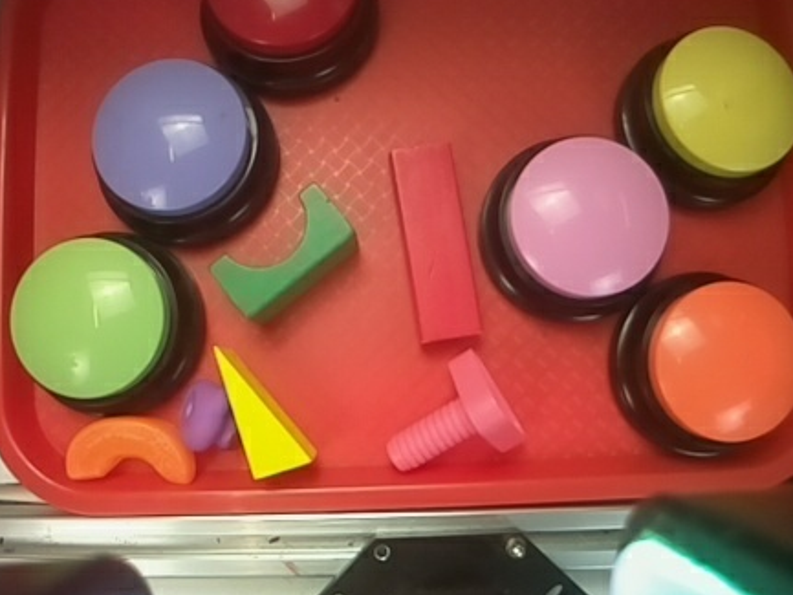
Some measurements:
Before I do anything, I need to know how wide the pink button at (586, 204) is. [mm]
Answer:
Roughly 70 mm.
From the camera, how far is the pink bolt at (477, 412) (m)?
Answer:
Roughly 0.247 m.
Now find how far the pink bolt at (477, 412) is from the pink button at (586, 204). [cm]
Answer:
Roughly 10.3 cm.
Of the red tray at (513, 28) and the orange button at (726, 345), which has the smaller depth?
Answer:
The orange button.
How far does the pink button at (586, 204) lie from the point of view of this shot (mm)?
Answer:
Roughly 259 mm.
